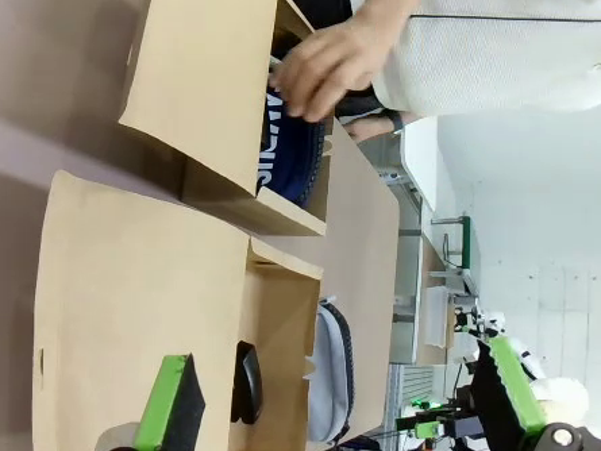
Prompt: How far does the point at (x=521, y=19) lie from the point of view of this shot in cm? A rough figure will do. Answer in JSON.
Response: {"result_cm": 71}

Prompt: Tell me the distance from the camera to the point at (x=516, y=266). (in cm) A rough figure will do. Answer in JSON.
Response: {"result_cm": 328}

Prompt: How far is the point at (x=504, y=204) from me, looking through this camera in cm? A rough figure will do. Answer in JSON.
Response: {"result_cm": 348}

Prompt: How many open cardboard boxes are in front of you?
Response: Two

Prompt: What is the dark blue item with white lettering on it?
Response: A zippered pouch

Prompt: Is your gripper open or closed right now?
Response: Your gripper is open.

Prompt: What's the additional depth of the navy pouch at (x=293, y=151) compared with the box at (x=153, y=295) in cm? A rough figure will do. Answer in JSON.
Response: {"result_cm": 24}

